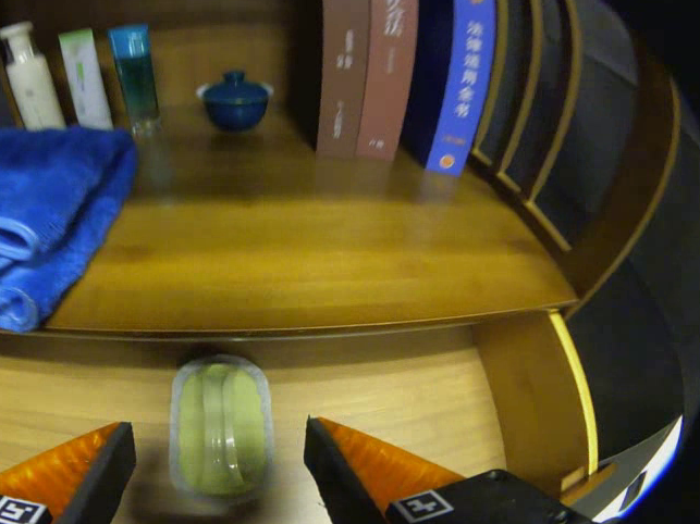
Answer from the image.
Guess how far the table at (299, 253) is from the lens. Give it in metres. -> Approx. 0.214 meters
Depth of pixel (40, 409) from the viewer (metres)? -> Approx. 0.175 meters
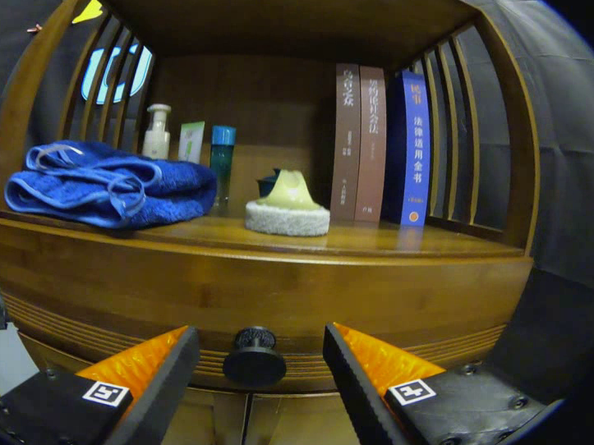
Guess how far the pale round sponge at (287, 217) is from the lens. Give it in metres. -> Approx. 0.207 meters
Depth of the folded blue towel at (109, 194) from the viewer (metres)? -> Approx. 0.138 meters
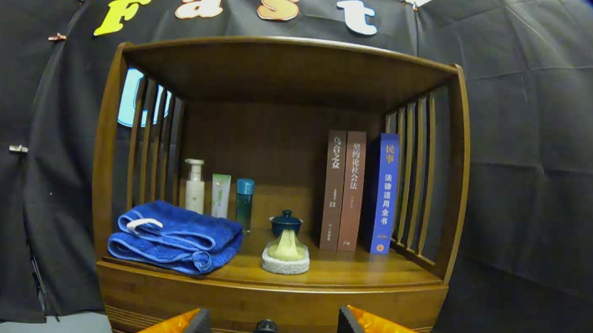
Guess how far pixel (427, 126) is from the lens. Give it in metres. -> Approx. 0.475 meters
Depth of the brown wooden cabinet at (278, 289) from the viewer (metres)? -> Approx. 0.325 meters
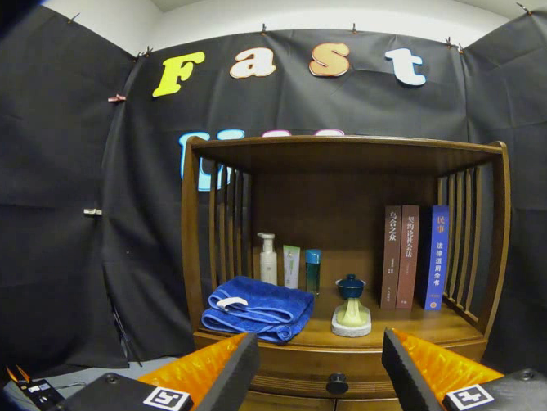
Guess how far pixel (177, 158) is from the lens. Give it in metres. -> Approx. 1.200 meters
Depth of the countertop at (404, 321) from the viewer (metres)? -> Approx. 0.444 meters
